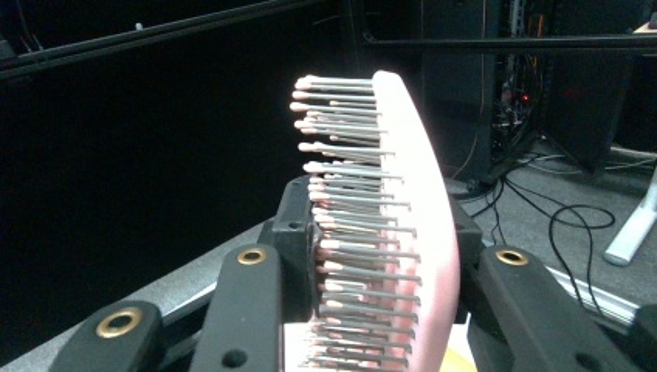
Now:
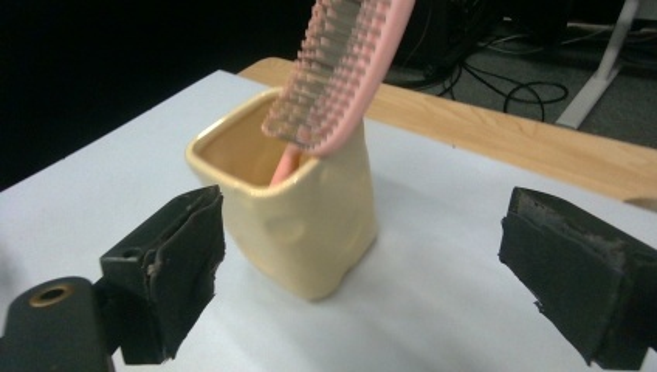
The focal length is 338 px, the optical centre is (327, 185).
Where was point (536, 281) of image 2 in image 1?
on the gripper
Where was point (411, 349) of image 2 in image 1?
out of view
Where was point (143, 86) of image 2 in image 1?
[218, 191]
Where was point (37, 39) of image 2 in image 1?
[149, 158]
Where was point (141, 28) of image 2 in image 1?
[226, 147]
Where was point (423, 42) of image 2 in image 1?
[467, 160]
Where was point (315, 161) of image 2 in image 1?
out of view
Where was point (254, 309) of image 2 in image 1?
out of view
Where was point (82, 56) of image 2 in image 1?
[177, 169]
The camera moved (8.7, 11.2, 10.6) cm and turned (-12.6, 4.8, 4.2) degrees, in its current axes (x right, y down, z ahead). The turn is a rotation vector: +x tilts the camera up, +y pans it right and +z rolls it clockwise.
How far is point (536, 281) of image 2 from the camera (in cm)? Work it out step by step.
Match in image 1: it moves with the camera, so can't triangulate
Estimated depth ≈ 8.2 cm
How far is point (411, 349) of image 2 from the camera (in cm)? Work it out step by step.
Match in image 1: out of view, so can't triangulate
Estimated depth ≈ 19.4 cm
